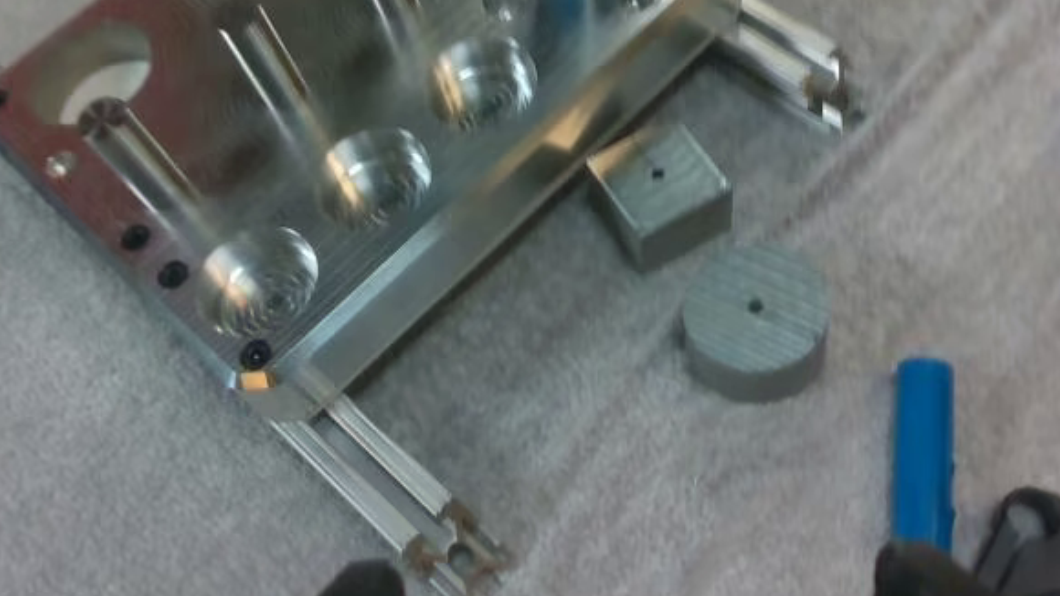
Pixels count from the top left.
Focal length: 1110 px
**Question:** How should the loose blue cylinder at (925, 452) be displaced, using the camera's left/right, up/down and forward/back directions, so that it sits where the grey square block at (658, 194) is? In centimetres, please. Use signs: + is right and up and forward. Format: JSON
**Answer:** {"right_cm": -8.2, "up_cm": 8.6, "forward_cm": 4.1}

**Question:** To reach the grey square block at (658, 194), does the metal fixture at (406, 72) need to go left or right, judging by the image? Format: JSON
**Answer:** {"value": "right"}

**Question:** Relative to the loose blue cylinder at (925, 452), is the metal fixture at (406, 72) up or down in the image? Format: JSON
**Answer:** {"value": "up"}

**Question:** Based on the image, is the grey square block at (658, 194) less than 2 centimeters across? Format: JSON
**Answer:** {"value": false}

